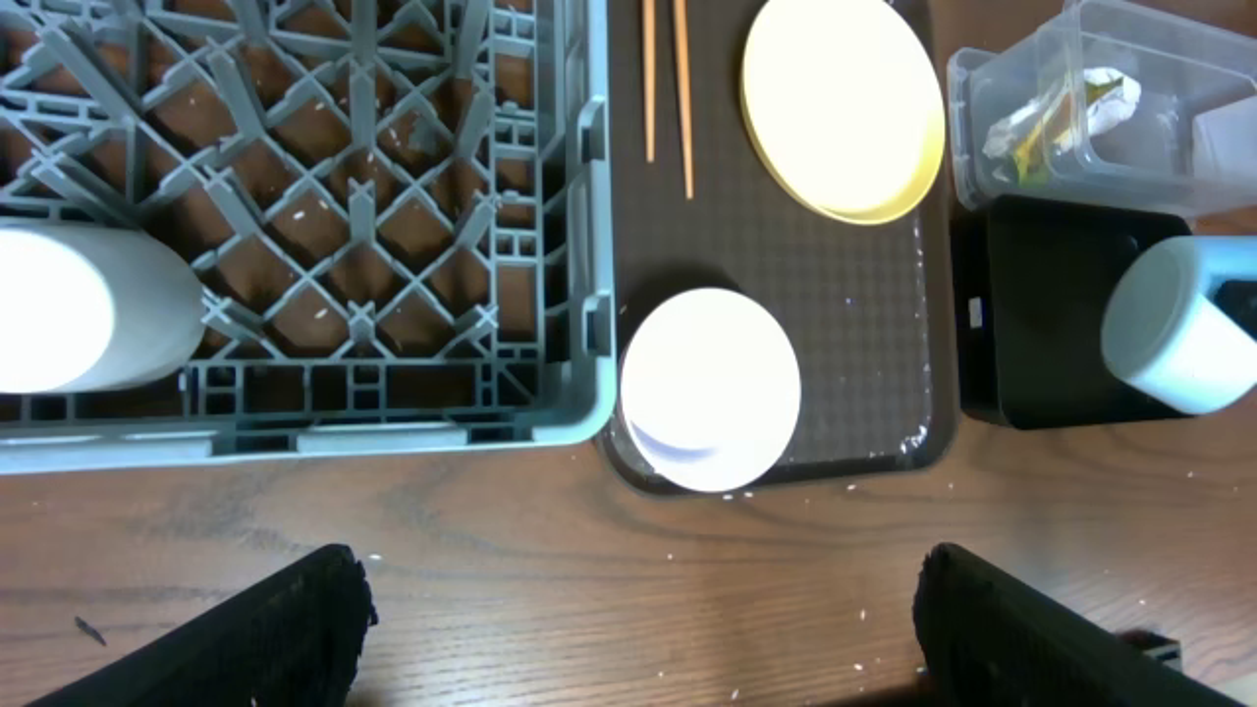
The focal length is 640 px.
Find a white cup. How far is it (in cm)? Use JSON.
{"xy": [103, 330], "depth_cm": 22.6}
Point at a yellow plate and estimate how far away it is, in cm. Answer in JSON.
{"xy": [839, 81], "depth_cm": 48.3}
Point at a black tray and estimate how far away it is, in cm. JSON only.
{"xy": [849, 281], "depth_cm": 47.8}
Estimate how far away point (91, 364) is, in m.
0.227
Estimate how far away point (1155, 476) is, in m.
0.608
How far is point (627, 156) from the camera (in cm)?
41.5
